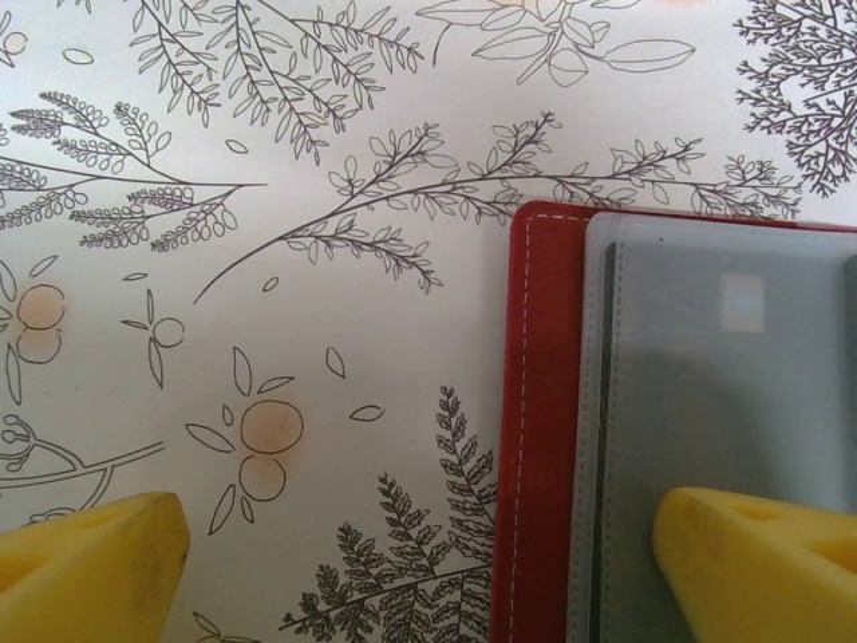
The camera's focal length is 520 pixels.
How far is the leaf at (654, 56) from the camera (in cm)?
11.8
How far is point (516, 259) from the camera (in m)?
0.106
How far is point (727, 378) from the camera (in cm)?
9.7
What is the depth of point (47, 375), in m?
0.109
